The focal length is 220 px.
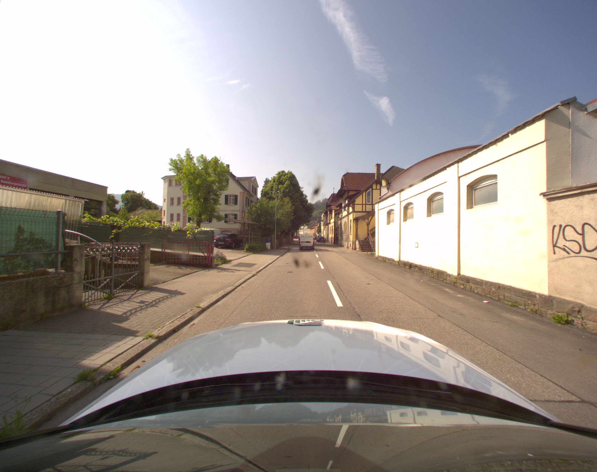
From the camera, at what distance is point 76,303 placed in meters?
4.29

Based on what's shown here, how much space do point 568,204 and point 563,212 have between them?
15cm

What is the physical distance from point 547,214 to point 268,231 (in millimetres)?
23398

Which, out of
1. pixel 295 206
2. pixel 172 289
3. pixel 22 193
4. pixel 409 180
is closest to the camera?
pixel 172 289

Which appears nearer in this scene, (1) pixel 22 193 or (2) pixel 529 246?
(2) pixel 529 246

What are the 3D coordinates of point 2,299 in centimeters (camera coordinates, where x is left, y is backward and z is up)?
(436, -324, -93)

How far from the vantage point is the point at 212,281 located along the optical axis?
7313 mm

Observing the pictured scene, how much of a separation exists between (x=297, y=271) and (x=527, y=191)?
25.2ft

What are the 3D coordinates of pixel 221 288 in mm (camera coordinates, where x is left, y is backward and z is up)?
(2320, -6366, -1501)

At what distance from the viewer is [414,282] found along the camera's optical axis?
25.1ft

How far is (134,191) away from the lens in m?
67.3

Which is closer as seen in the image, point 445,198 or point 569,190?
point 569,190

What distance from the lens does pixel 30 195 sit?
8.76 metres

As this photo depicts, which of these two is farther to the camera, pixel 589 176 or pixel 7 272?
pixel 589 176

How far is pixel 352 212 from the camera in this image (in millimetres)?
27163

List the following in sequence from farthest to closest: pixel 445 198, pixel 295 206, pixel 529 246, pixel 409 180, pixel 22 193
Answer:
pixel 295 206, pixel 409 180, pixel 22 193, pixel 445 198, pixel 529 246

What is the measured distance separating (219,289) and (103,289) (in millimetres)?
2479

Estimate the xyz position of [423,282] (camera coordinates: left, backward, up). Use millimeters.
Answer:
(-4095, -7564, -1614)

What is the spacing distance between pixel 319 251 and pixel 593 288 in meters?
19.6

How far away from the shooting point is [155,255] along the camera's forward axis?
10.6 m

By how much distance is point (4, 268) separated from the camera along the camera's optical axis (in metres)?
3.40

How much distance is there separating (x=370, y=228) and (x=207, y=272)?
21.9m

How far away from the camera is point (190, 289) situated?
239 inches
